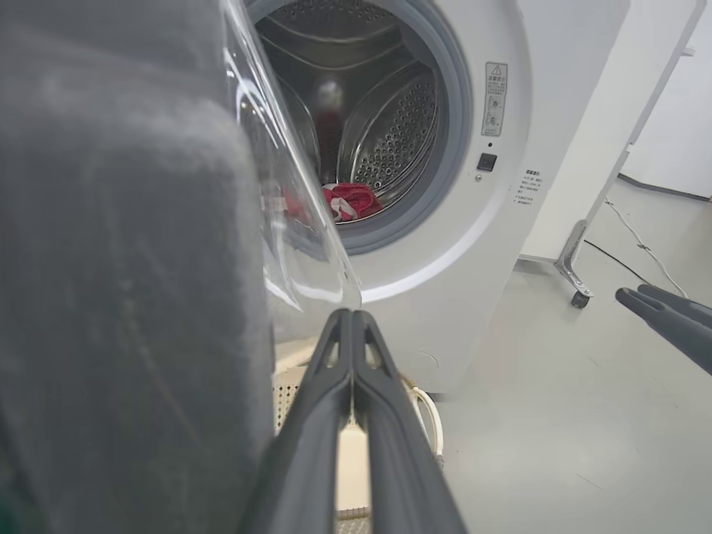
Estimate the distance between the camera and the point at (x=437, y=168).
Somewhere near 44.9 cm.
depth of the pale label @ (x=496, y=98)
Depth: 40.0 cm.
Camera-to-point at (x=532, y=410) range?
72.2 cm from the camera.
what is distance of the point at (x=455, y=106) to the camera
The point at (x=455, y=106) sits about 40.0 cm away.
